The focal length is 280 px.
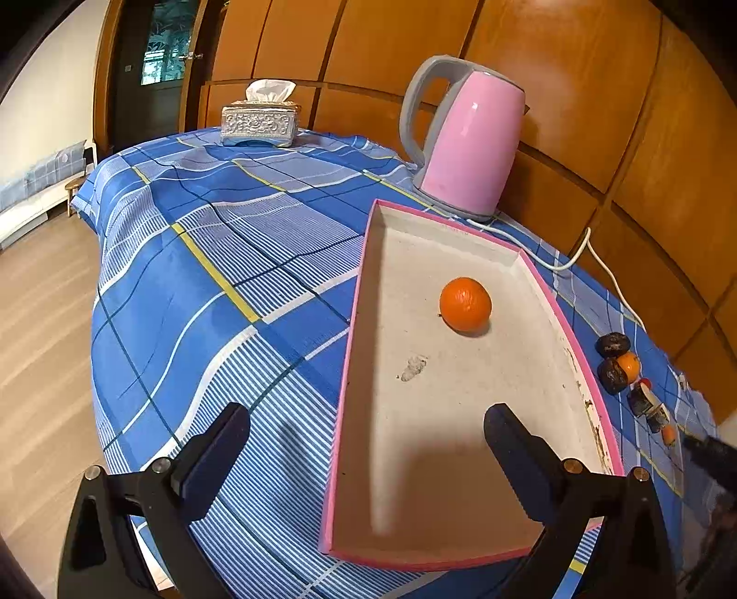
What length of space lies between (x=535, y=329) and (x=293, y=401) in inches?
8.77

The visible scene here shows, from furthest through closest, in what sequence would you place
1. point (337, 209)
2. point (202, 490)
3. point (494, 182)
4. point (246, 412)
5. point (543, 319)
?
point (494, 182), point (337, 209), point (543, 319), point (246, 412), point (202, 490)

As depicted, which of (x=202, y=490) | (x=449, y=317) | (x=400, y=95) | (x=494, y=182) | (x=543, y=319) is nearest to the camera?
(x=202, y=490)

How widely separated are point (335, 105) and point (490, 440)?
0.828 metres

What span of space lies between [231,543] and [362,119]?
31.81 inches

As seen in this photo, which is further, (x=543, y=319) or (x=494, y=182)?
(x=494, y=182)

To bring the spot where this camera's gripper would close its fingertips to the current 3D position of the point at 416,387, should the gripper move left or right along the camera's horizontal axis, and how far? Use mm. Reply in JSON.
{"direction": "right", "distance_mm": 30}

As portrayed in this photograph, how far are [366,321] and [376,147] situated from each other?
23.09 inches

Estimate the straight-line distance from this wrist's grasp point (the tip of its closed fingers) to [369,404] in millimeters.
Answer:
19

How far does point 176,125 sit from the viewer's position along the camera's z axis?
1.239 m

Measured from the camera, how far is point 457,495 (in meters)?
0.118

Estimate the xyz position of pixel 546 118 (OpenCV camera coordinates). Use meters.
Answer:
(0.347, -0.386, 0.353)

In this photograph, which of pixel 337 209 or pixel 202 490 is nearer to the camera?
pixel 202 490

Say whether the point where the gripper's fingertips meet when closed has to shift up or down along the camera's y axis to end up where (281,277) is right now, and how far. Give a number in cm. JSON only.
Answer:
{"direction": "up", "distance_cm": 6.7}

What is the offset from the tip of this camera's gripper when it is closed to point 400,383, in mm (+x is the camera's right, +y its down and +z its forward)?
(20, 2, 31)

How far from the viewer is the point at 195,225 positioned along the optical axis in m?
0.223

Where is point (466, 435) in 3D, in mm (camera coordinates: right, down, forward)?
(57, 65, 145)

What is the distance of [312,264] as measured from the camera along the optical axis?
8.70 inches

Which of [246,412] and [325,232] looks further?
[325,232]

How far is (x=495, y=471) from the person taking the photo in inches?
5.15

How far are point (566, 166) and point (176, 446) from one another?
682mm

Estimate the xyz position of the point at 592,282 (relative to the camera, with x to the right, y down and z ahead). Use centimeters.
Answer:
(43.0, -7.2, 40.7)

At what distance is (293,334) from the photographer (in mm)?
169

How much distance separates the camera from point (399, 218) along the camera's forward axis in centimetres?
29.1

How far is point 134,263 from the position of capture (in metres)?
0.200

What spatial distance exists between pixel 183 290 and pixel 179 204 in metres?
0.154

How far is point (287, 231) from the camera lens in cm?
25.2
